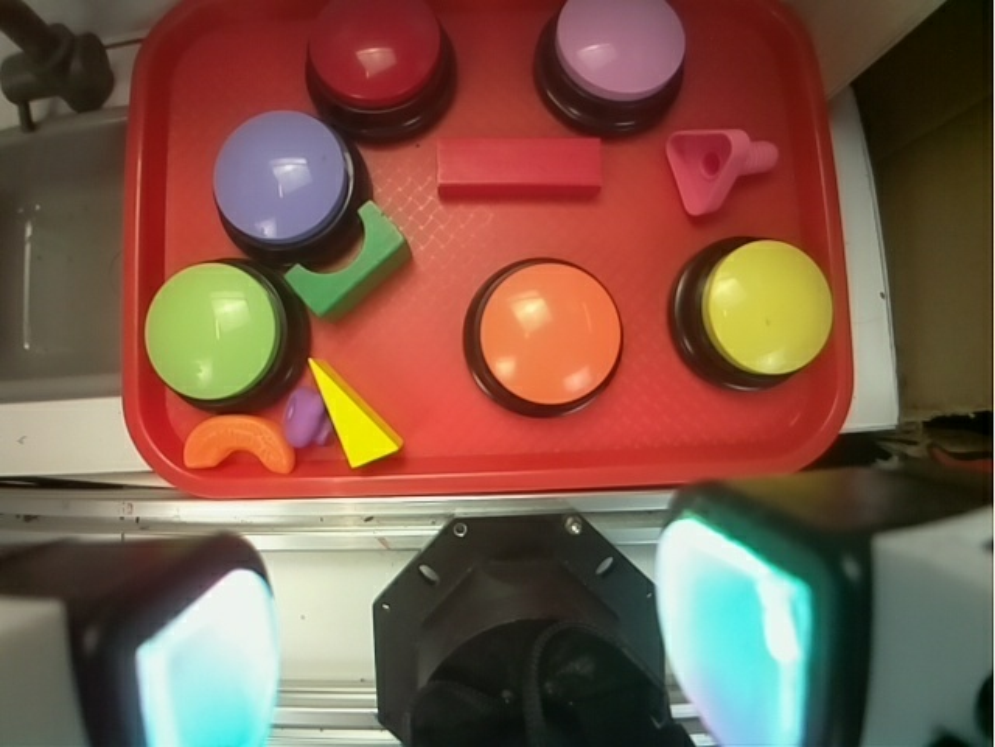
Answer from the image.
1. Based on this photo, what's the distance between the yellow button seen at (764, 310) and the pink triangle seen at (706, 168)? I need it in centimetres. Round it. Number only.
9
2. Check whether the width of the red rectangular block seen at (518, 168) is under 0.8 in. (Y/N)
N
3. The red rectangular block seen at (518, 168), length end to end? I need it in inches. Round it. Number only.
4
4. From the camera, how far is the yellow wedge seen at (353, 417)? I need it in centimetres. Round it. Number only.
26
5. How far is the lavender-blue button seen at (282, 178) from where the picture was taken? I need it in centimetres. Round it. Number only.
26
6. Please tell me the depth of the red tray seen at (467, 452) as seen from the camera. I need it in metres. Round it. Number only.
0.28
